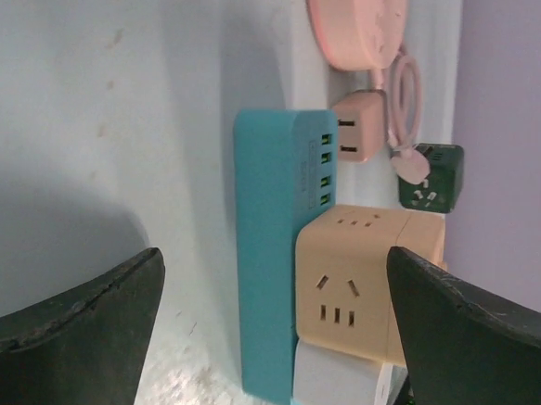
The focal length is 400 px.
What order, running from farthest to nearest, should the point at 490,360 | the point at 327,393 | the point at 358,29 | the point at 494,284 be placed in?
the point at 494,284
the point at 358,29
the point at 327,393
the point at 490,360

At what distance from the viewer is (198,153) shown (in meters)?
0.169

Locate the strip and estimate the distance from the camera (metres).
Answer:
(270, 187), 0.181 metres

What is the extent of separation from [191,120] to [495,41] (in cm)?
65.4

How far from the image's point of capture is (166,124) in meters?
0.153

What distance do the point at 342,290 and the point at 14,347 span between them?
0.130 meters

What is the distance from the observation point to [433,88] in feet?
1.666

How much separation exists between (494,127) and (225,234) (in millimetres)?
640

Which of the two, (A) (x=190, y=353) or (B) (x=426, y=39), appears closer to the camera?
(A) (x=190, y=353)

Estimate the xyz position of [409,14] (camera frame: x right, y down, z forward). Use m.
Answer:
(0.136, -0.185, 0.387)

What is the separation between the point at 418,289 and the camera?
4.46 inches

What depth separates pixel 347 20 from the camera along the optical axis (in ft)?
0.733

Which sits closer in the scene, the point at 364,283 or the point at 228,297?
the point at 364,283

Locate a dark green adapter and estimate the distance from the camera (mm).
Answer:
[431,173], 396 mm

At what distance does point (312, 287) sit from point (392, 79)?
0.780 ft

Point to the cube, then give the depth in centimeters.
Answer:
(354,271), 16.6 centimeters

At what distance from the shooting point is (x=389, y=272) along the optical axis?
0.143 m

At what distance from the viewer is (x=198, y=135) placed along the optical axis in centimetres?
16.8

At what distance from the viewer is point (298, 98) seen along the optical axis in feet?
0.763

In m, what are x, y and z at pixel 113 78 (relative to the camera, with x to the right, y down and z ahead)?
(-0.052, -0.041, 0.132)
